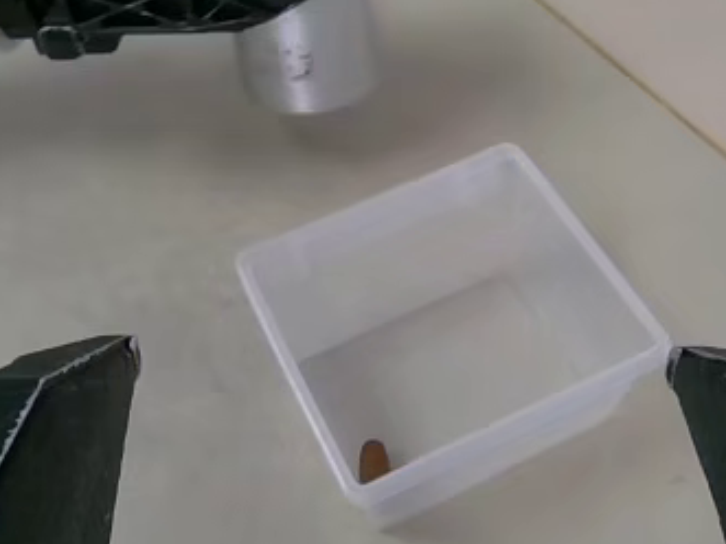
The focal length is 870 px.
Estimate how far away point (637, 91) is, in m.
0.31
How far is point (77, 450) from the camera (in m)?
0.08
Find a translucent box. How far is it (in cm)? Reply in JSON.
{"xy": [448, 336], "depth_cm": 25.2}
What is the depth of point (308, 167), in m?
0.30
